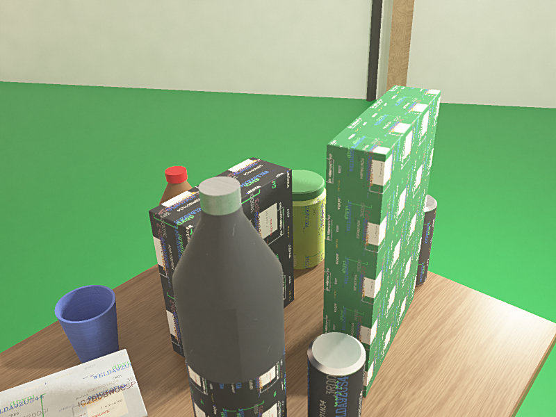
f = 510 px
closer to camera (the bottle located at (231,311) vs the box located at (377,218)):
The bottle
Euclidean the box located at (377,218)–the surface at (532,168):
253.3 cm
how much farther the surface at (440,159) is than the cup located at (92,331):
219.5 cm
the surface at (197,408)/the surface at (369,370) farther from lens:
The surface at (369,370)
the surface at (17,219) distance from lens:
236.1 cm
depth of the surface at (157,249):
57.3 cm
